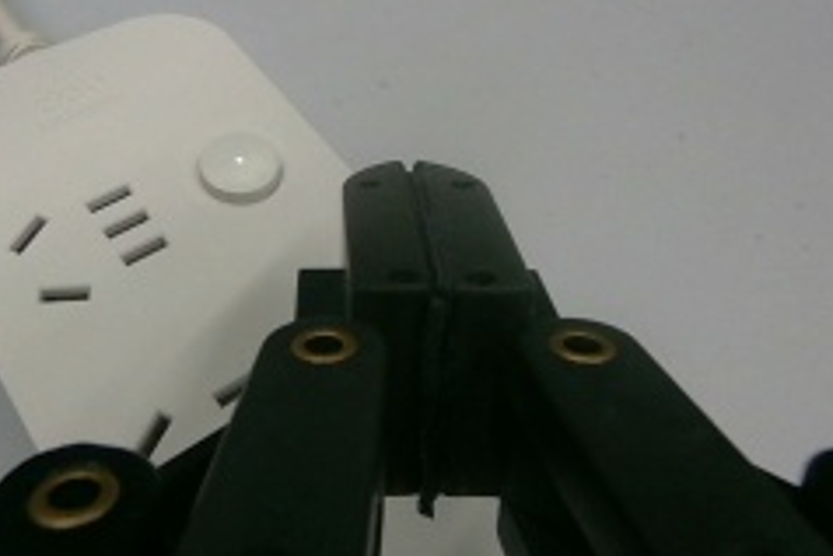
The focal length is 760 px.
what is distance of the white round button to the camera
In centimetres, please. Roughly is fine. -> About 14 centimeters.
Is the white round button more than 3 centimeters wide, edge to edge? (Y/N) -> N.
